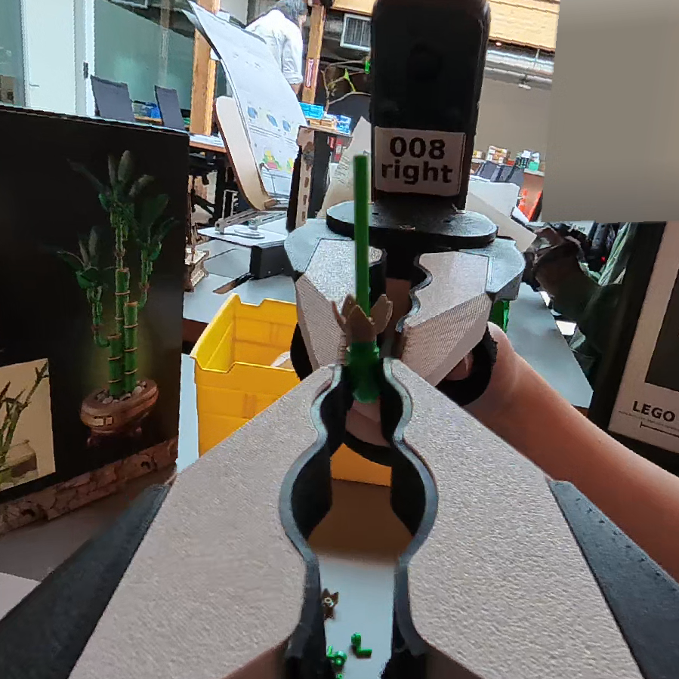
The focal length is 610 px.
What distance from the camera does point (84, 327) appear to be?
419mm

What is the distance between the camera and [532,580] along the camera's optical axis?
0.074 meters

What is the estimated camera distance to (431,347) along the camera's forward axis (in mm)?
172

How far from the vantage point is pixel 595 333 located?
104.4 cm

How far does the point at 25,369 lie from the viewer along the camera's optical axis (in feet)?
1.280

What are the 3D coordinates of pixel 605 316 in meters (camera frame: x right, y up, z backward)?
(0.456, 0.032, -1.028)

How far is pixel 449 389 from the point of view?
0.773 ft

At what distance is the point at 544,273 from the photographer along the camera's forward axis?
110.2cm

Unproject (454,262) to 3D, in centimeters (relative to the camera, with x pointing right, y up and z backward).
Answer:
(4.2, 2.6, -22.4)

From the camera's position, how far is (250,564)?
0.079 metres

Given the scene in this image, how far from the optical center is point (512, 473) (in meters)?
0.094
